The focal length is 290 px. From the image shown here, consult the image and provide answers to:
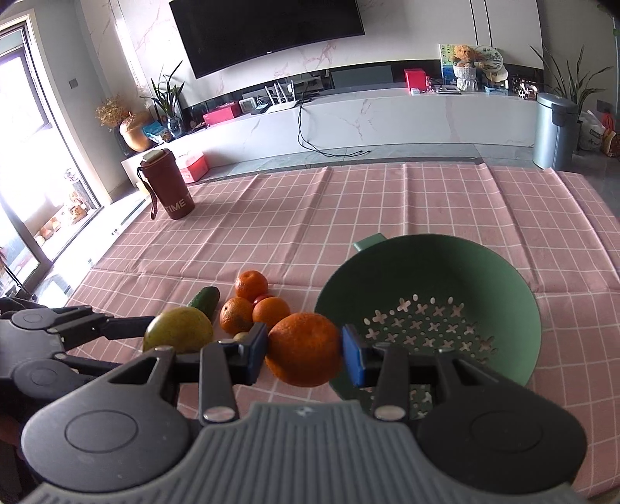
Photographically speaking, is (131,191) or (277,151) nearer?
(277,151)

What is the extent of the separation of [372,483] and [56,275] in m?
2.560

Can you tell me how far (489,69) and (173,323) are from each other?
1.983m

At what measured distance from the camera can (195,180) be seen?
1.960 metres

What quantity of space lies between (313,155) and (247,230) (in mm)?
1374

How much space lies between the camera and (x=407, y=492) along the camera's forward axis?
0.112 feet

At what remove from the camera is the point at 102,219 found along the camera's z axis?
84.05 inches

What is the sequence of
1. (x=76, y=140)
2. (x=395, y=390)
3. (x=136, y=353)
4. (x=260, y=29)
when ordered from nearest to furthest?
(x=395, y=390)
(x=136, y=353)
(x=260, y=29)
(x=76, y=140)

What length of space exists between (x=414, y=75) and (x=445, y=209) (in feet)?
4.868

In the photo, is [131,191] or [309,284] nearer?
[309,284]

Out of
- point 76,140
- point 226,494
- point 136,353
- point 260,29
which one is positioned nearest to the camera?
point 226,494

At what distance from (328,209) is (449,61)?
161.7 centimetres

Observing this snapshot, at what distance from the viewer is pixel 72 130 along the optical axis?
1.792 metres

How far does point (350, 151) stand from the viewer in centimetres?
165.7

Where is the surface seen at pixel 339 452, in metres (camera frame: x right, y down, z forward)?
(0.006, 0.035, 0.044)

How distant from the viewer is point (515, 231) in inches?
13.77

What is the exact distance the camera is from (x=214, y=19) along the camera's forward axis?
1354 mm

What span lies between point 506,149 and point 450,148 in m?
0.375

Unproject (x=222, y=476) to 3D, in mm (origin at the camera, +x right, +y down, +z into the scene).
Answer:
(-14, 37, 38)

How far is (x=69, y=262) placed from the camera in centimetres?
173.8

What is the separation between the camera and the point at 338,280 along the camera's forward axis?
0.902ft

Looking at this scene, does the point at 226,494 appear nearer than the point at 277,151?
Yes

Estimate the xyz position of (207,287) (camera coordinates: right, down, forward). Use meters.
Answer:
(-0.136, 0.036, 0.391)
